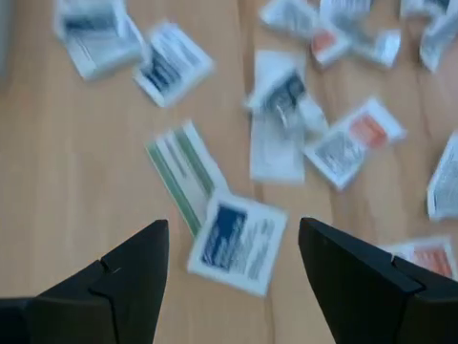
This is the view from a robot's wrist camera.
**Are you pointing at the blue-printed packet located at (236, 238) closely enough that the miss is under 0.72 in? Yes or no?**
No.

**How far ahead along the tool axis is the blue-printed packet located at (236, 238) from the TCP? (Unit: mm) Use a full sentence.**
The gripper's remaining advance to be level with the blue-printed packet located at (236, 238) is 65 mm.

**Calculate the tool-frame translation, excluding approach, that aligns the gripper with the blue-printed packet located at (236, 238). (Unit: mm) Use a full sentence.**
The alignment correction needed for the blue-printed packet located at (236, 238) in the tool frame is 9 mm right and 43 mm down.

